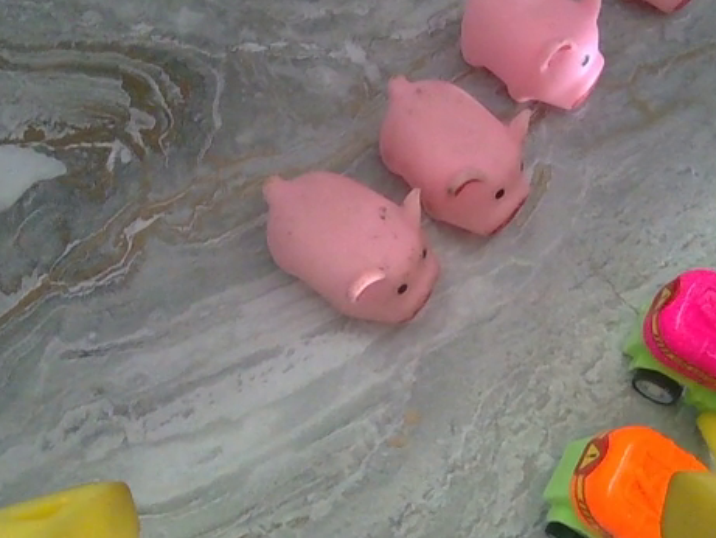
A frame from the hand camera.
Could you figure out which of the orange truck @ [626, 490] and pixel [396, 139] is farther away? pixel [396, 139]
Could you figure out which of pixel [709, 47] and pixel [581, 527] is farther away? pixel [709, 47]
If I'm looking through this camera, how far away is pixel [524, 335]? (in centimetres) Round it. 17
What distance is pixel [418, 377] from the camera at? (in centimetres) Round it. 17
Any idea how far pixel [709, 47] is from the orange truck @ [626, 490]? (in centimetres) Round it. 16
In three-dimensional space, how far apart are pixel [581, 527] and pixel [418, 377]? (in centimetres) Round it. 5
Along the viewing direction, how far away is pixel [561, 328]? (in centimetres) Round it. 17
